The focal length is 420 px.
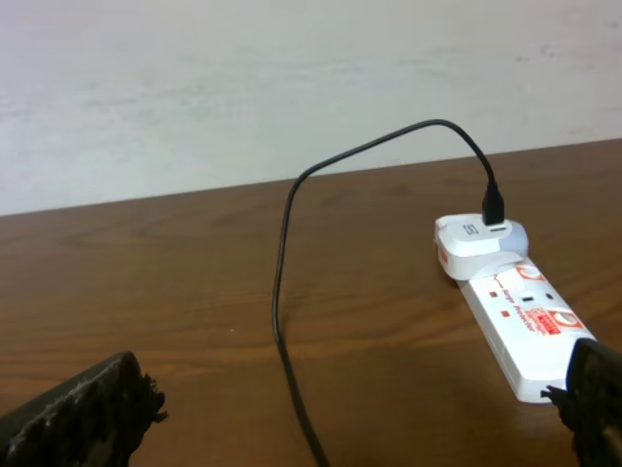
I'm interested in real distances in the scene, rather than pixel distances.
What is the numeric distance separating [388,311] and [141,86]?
0.432m

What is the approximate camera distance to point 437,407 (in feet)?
0.888

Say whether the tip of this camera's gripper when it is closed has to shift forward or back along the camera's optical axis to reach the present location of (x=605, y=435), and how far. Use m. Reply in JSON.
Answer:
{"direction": "back", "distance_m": 0.020}

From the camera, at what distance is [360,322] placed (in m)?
0.351

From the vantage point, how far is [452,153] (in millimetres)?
621

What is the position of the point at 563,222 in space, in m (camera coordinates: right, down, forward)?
(0.276, -0.012, 0.437)

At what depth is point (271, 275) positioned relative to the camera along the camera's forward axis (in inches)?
16.83

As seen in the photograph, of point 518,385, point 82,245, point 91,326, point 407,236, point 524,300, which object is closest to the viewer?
point 518,385

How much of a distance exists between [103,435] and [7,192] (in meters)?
0.687

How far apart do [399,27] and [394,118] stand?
117 mm

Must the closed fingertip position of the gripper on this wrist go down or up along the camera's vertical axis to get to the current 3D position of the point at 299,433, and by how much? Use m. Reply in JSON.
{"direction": "down", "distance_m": 0.094}

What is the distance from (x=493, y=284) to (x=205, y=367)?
23.7 centimetres

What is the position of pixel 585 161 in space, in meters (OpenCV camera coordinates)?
(0.382, -0.100, 0.553)

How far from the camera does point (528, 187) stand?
514 mm

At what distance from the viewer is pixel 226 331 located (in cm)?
36.6

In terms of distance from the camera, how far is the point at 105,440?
0.261ft

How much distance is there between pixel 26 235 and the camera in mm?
589

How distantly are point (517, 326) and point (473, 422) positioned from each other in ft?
0.247

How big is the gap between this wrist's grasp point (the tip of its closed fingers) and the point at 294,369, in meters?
0.235

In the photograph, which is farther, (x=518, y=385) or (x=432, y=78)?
(x=432, y=78)

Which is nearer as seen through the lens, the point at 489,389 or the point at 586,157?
the point at 489,389

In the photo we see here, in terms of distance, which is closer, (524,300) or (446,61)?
(524,300)

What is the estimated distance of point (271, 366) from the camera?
325mm

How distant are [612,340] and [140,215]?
0.555 meters

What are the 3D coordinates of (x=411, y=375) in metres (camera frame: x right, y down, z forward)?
(0.072, 0.102, 0.297)

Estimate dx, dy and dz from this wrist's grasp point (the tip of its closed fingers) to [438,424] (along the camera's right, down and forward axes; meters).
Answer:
(0.074, 0.087, 0.166)

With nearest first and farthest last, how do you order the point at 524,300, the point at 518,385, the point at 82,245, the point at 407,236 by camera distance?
1. the point at 518,385
2. the point at 524,300
3. the point at 407,236
4. the point at 82,245
